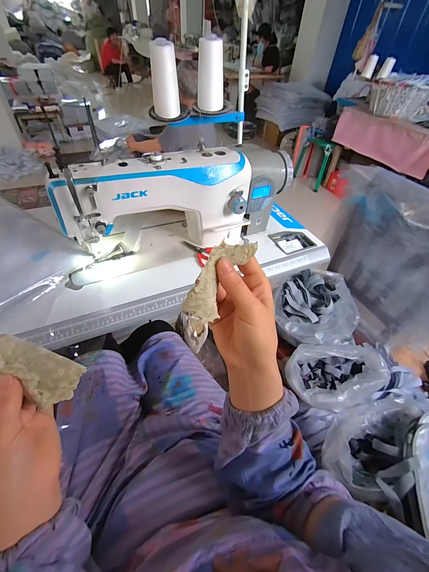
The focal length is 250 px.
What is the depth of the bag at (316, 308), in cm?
87.5
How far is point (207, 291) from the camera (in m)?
0.23
